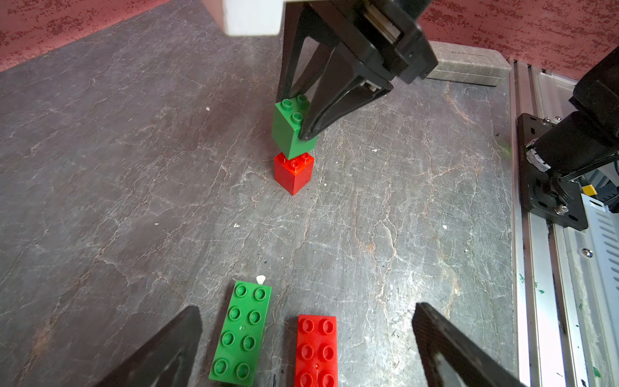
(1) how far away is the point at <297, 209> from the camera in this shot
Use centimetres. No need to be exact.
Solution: Approx. 25 centimetres.
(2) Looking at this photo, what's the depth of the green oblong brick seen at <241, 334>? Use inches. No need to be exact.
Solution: Approx. 7 inches.
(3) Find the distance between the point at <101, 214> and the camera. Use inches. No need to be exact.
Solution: Approx. 9 inches.
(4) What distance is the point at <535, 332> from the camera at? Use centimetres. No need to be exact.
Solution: Approx. 21 centimetres.
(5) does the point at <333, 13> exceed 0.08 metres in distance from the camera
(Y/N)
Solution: Y.
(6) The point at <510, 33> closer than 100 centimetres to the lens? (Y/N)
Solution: Y.
